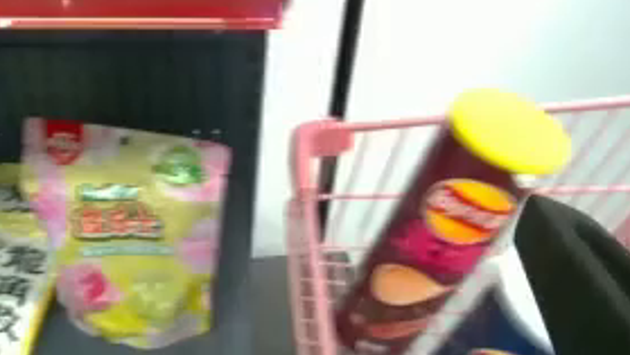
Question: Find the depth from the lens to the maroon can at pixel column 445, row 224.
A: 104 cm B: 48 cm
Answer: B

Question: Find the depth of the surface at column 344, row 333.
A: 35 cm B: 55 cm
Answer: B

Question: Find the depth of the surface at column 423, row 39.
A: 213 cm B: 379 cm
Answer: A

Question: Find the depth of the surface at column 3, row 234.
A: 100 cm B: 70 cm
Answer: B

